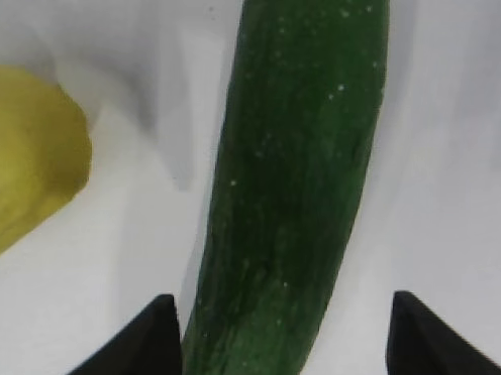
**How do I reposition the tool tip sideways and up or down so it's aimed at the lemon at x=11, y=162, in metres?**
Move the gripper 0.065 metres left and 0.037 metres up.

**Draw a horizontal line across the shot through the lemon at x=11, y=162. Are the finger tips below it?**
Yes.

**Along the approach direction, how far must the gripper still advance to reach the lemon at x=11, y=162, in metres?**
0.018 metres or so.

